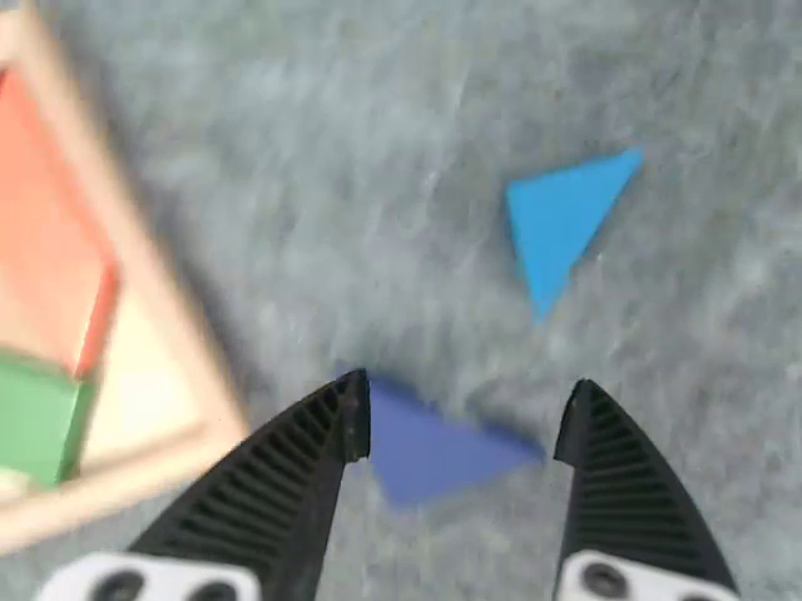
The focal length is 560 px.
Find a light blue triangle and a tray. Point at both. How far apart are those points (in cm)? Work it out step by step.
Light blue triangle: pixel (564, 218), depth ≈ 14.6 cm
Tray: pixel (157, 301), depth ≈ 15.3 cm
Difference across the image ≈ 11.0 cm
Depth difference = 15.3 - 14.6 = 0.7 cm
Total distance = sqrt(difference across the image^2 + depth difference^2) = sqrt(11.0^2 + 0.7^2) = 11.0 cm
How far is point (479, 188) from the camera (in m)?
0.148
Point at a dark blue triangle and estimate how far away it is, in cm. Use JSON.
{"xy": [432, 453], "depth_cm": 16.7}
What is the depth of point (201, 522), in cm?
8.3
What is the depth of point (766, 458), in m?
0.172
